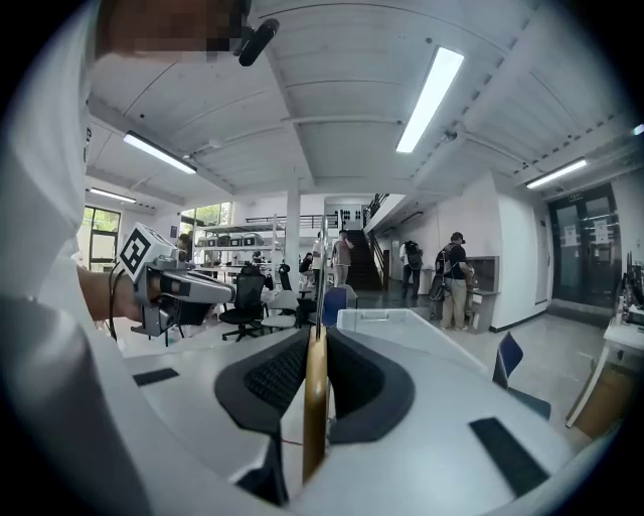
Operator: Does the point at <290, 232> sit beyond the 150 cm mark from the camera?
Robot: Yes.
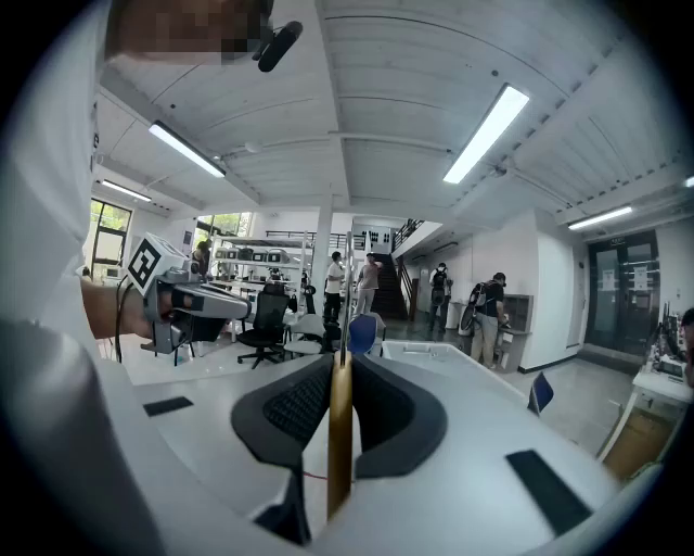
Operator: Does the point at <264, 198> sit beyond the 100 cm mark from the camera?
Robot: Yes.
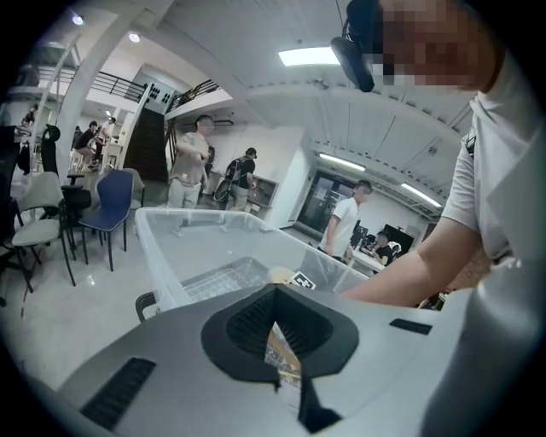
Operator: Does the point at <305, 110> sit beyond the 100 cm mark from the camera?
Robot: Yes.
